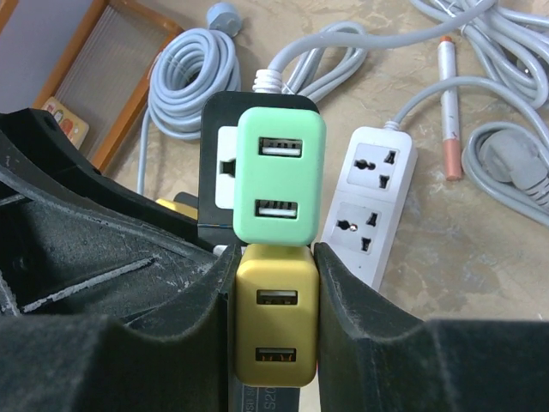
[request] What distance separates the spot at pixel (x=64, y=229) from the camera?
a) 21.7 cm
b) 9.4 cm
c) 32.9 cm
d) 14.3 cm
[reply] d) 14.3 cm
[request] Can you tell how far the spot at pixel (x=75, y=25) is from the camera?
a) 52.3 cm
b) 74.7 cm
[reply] a) 52.3 cm
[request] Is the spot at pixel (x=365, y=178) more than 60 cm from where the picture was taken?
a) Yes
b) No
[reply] b) No
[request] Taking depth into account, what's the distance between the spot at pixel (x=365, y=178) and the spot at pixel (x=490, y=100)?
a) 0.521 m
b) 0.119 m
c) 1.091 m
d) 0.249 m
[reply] b) 0.119 m
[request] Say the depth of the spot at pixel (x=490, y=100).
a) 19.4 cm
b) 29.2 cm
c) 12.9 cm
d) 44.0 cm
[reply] b) 29.2 cm
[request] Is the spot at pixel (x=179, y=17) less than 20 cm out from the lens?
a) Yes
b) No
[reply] b) No
